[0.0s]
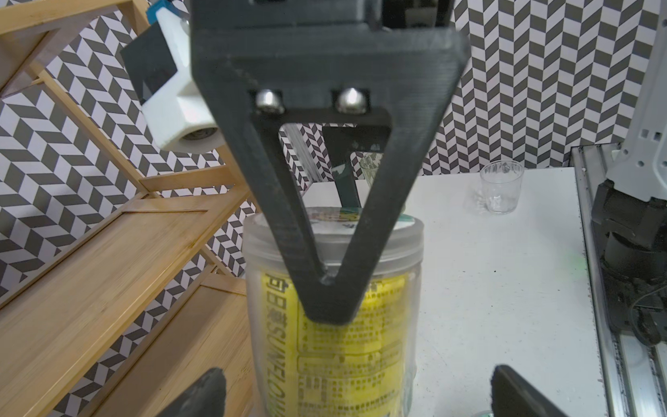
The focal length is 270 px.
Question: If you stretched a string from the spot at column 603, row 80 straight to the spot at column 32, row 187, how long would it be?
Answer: 100.8 centimeters

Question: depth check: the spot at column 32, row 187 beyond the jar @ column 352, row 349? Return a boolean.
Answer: True

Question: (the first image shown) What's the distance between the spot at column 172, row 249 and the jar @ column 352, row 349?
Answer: Approximately 18.3 centimeters.

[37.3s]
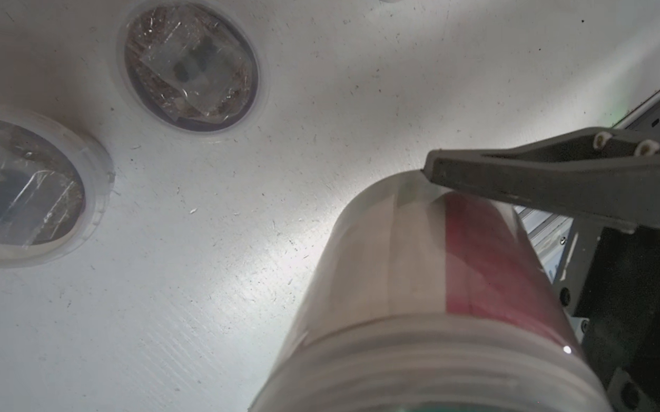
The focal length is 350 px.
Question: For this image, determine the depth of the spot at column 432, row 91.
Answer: It's roughly 30.7 centimeters from the lens.

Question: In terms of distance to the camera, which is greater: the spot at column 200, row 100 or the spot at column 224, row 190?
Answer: The spot at column 224, row 190 is the more distant one.

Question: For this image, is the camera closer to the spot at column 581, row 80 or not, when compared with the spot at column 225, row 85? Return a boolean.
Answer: False

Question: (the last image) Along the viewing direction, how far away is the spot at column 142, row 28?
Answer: Depth: 20.0 centimeters.

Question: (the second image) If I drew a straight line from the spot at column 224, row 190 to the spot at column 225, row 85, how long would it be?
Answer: approx 9.1 centimeters

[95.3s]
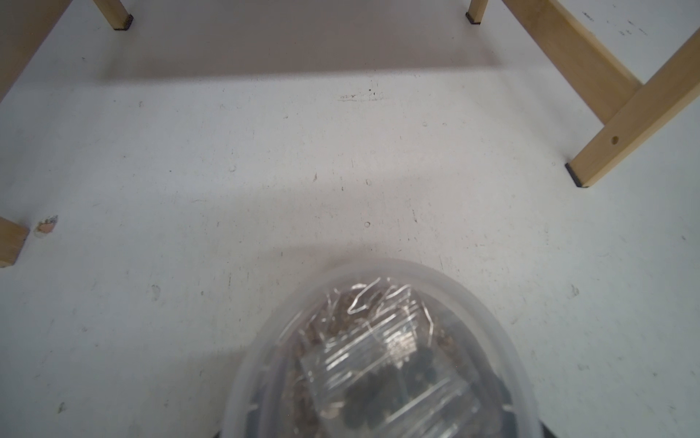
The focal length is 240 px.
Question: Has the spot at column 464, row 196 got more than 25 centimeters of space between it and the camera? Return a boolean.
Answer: False

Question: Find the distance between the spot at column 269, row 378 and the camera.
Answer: Close to 8.5 centimeters.

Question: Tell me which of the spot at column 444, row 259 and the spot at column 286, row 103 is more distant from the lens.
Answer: The spot at column 286, row 103 sits farther back.

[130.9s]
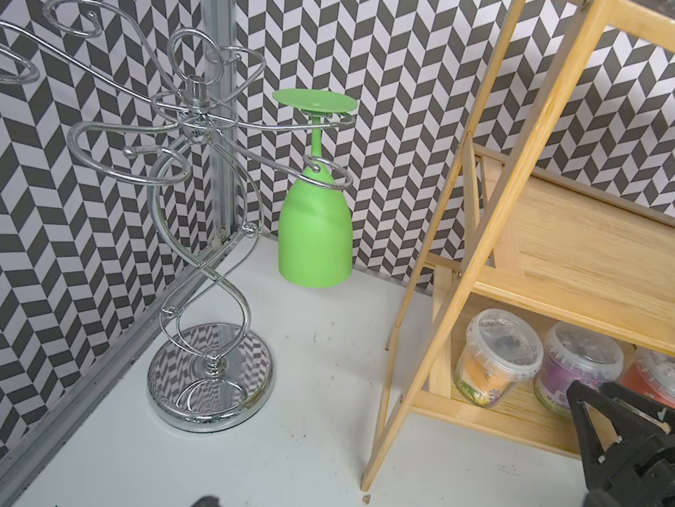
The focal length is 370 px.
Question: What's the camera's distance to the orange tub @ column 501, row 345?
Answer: It's about 31.4 centimeters away.

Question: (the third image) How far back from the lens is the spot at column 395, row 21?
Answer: About 25.9 centimeters.

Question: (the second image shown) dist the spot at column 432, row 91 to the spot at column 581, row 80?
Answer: 19.2 centimeters

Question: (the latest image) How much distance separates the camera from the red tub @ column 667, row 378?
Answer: Depth: 31.1 centimeters.

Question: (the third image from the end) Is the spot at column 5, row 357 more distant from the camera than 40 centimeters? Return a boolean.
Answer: False

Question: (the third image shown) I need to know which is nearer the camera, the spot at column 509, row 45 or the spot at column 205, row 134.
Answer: The spot at column 205, row 134 is closest.

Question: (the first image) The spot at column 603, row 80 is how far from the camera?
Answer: About 49.8 centimeters.

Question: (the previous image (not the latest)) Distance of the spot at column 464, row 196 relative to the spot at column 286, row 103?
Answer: approx 14.8 centimeters

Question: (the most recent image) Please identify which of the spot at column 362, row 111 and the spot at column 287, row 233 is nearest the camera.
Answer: Closer: the spot at column 287, row 233

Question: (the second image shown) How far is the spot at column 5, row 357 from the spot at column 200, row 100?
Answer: It's about 20.7 centimeters.

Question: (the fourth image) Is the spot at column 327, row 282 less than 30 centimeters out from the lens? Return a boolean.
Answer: False

